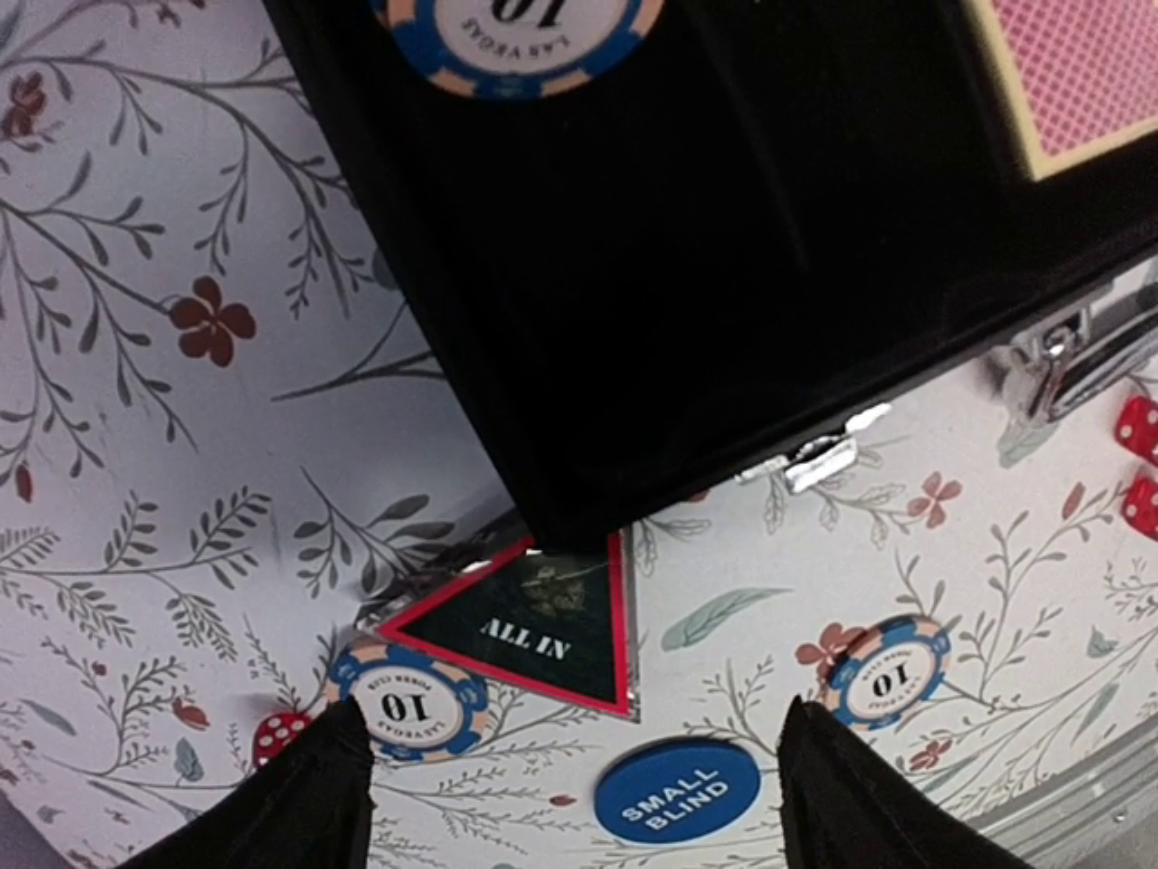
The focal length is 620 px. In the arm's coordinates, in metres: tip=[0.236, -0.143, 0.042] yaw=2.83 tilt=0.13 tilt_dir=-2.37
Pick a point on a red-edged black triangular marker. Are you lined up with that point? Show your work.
Red-edged black triangular marker: at (534, 625)
Going straight down, the gripper lands at: (566, 630)
Gap right in the image ~ -0.007 m
Gap up in the image ~ 0.001 m
Image right, in the arm's axes = (cos(yaw), sin(yaw)) = (cos(2.83), sin(2.83)) = (-0.952, 0.307)
Image up, in the arm's axes = (-sin(yaw), cos(yaw)) = (-0.307, -0.952)
Move = gap right * image right + gap up * image up = -0.007 * (-0.952, 0.307) + 0.001 * (-0.307, -0.952) = (0.006, -0.003) m
Goal = tip + move = (0.236, -0.143) + (0.006, -0.003) = (0.242, -0.146) m
Distance to move = sqrt(0.006**2 + (-0.003)**2) = 0.007 m
Lined up (within 0.02 m)? 0.007 < 0.02, so yes
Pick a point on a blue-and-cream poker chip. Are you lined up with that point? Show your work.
Blue-and-cream poker chip: at (408, 696)
Going straight down, the gripper lands at: (566, 630)
Gap right in the image ~ -0.038 m
Gap up in the image ~ -0.024 m
Image right, in the arm's axes = (cos(yaw), sin(yaw)) = (cos(2.83), sin(2.83)) = (-0.952, 0.307)
Image up, in the arm's axes = (-sin(yaw), cos(yaw)) = (-0.307, -0.952)
Move = gap right * image right + gap up * image up = -0.038 * (-0.952, 0.307) + (-0.024) * (-0.307, -0.952) = (0.044, 0.011) m
Goal = tip + move = (0.236, -0.143) + (0.044, 0.011) = (0.280, -0.132) m
Distance to move = sqrt(0.044**2 + 0.011**2) = 0.045 m
Lined up (within 0.02 m)? 0.045 >= 0.02, so no
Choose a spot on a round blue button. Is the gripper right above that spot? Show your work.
Round blue button: at (679, 793)
Going straight down, the gripper lands at: (566, 630)
Gap right in the image ~ 0.032 m
Gap up in the image ~ -0.070 m
Image right, in the arm's axes = (cos(yaw), sin(yaw)) = (cos(2.83), sin(2.83)) = (-0.952, 0.307)
Image up, in the arm's axes = (-sin(yaw), cos(yaw)) = (-0.307, -0.952)
Move = gap right * image right + gap up * image up = 0.032 * (-0.952, 0.307) + (-0.070) * (-0.307, -0.952) = (-0.009, 0.076) m
Goal = tip + move = (0.236, -0.143) + (-0.009, 0.076) = (0.227, -0.067) m
Distance to move = sqrt((-0.009)**2 + 0.076**2) = 0.077 m
Lined up (within 0.02 m)? 0.077 >= 0.02, so no
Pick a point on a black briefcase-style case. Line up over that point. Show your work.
Black briefcase-style case: at (724, 272)
Going straight down, the gripper lands at: (566, 630)
Gap right in the image ~ 0.025 m
Gap up in the image ~ 0.072 m
Image right, in the arm's axes = (cos(yaw), sin(yaw)) = (cos(2.83), sin(2.83)) = (-0.952, 0.307)
Image up, in the arm's axes = (-sin(yaw), cos(yaw)) = (-0.307, -0.952)
Move = gap right * image right + gap up * image up = 0.025 * (-0.952, 0.307) + 0.072 * (-0.307, -0.952) = (-0.046, -0.061) m
Goal = tip + move = (0.236, -0.143) + (-0.046, -0.061) = (0.190, -0.204) m
Distance to move = sqrt((-0.046)**2 + (-0.061)**2) = 0.076 m
Lined up before moving (within 0.02 m)? 0.076 >= 0.02, so no
